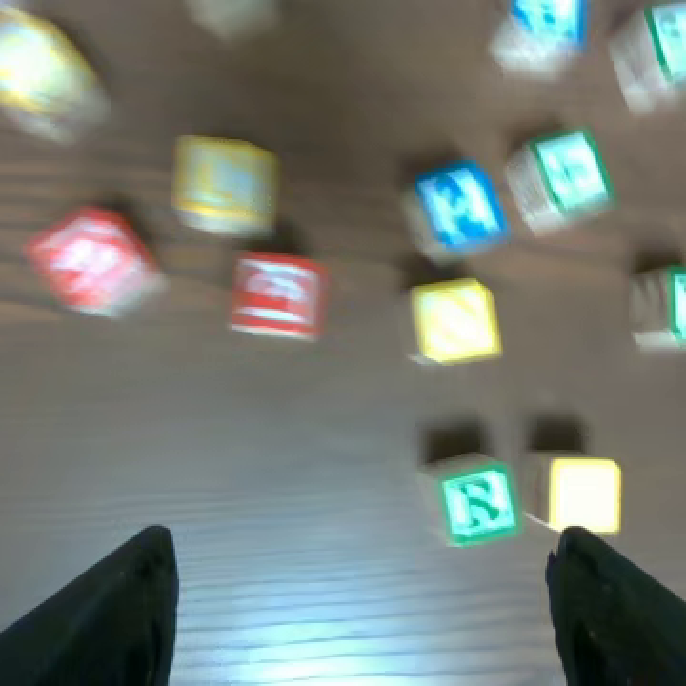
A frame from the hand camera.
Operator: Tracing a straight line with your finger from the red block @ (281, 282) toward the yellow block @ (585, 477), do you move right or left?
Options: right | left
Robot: right
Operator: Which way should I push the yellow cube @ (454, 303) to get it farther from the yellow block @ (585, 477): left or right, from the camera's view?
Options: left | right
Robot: left
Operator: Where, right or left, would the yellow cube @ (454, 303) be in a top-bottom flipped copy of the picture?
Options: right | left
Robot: right
